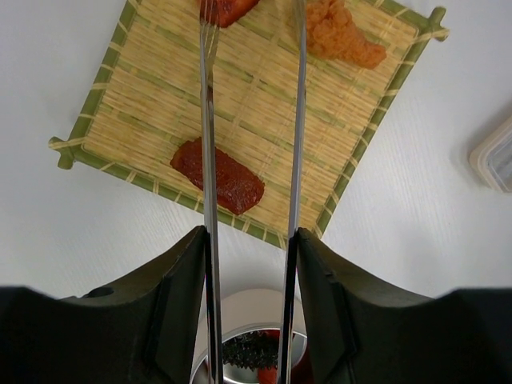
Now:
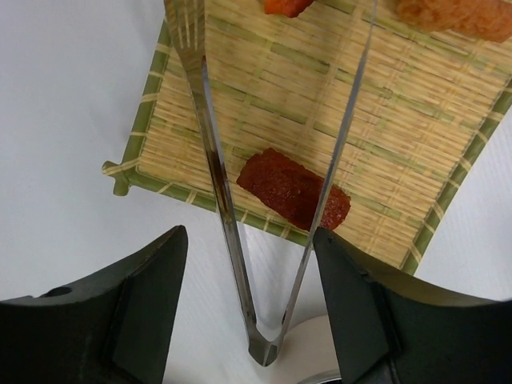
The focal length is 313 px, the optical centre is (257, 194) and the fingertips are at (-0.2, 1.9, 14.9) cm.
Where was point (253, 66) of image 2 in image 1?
[192, 71]
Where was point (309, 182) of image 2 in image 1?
[233, 169]
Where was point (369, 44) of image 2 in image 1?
[283, 64]
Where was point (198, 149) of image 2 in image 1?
[140, 135]
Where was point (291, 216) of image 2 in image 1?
[218, 198]
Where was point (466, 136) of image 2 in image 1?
[354, 140]
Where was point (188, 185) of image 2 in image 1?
[129, 165]
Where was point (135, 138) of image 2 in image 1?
[83, 119]
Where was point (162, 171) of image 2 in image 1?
[105, 151]
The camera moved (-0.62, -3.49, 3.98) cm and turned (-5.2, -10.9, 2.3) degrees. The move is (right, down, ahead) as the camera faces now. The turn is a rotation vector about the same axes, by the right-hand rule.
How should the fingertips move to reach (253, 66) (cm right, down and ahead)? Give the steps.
Same point in image 1: (192, 71)
Lens distortion: small
Corrected for the turn = (192, 71) rotated by (5.2, 10.9, -2.3) degrees = (246, 42)
Disparity in y = 42 - 66 = -24 px
Pixels from centre = 42 - 194 = -152 px
Depth = (focal length · move down - pixels from centre · move ahead) / disparity = (313 · (-3.49) - (-152) · 3.98) / (-24) = (-1092.37 - (-604.96)) / (-24) = -487.41 / (-24) = 20.3 cm
Right of the camera = (x - centre x) · depth / focal length = (253 - 257) · 20.3 / 313 = -0.3 cm
Down from the camera = (y - centre y) · depth / focal length = (66 - 194) · 20.3 / 313 = -8.3 cm
Offset = (right, down, depth) - fingertips = (-0.3, -8.3, 20.3) - (-0.2, 1.9, 14.9) = (-0.1, -10.2, 5.4) cm
Would closing now pinch that exact spot? no
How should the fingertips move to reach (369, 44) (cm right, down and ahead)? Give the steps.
Same point in image 1: (283, 64)
Lens distortion: small
Corrected for the turn = (283, 64) rotated by (5.2, 10.9, -2.3) degrees = (341, 22)
Disparity in x = 341 - 369 = -28 px
Pixels from centre = 341 - 257 = 84 px
Depth = (focal length · move right - pixels from centre · move ahead) / disparity = (313 · (-0.62) - 84 · 3.98) / (-28) = (-194.06 - 334.32) / (-28) = -528.38 / (-28) = 18.9 cm
Right of the camera = (x - centre x) · depth / focal length = (369 - 257) · 18.9 / 313 = 6.8 cm
Down from the camera = (y - centre y) · depth / focal length = (44 - 194) · 18.9 / 313 = -9.1 cm
Offset = (right, down, depth) - fingertips = (6.8, -9.1, 18.9) - (-0.2, 1.9, 14.9) = (7.0, -11.0, 4.0) cm
Would closing now pinch that exact spot? no
